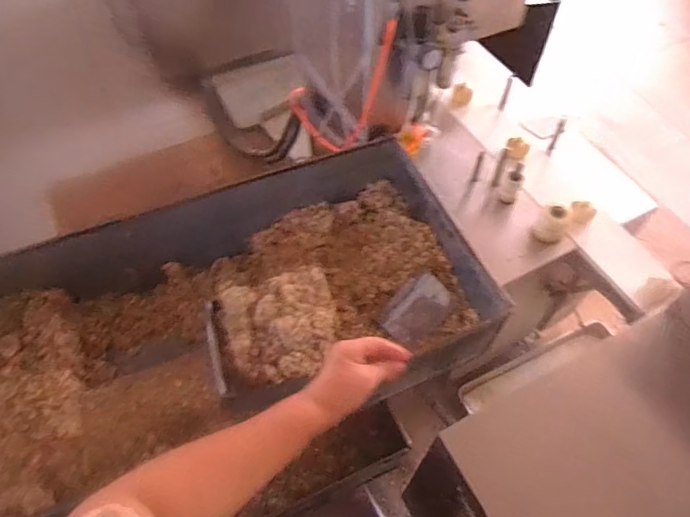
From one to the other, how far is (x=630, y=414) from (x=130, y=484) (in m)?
0.79

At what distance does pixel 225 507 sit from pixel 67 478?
0.40 meters

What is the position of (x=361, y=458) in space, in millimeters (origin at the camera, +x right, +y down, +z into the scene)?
(33, 398, 917)

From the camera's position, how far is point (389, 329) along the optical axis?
0.89m

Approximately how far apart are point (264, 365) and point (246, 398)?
0.06m

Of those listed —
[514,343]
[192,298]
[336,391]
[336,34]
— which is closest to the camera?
[336,391]

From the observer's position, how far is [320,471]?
872mm

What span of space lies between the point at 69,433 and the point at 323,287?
456 millimetres

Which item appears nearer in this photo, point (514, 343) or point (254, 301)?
point (254, 301)

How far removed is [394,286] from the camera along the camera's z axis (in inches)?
35.86

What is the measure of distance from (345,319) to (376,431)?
271 mm

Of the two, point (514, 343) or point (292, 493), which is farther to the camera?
point (514, 343)

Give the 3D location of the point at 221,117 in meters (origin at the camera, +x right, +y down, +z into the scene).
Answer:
(-0.612, -0.695, 2.478)

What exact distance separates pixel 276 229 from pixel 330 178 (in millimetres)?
182

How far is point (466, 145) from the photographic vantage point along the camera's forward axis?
142.1cm

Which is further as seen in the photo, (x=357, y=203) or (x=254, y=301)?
(x=357, y=203)

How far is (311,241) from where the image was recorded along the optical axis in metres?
0.98

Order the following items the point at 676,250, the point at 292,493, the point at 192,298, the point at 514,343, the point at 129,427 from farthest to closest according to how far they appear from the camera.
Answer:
the point at 676,250, the point at 514,343, the point at 192,298, the point at 292,493, the point at 129,427

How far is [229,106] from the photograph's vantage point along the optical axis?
7.941ft

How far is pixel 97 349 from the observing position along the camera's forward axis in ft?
2.98

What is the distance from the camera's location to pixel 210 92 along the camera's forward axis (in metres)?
2.46

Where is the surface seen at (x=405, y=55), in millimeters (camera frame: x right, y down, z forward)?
(136, -443, 1073)

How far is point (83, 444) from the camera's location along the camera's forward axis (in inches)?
29.26
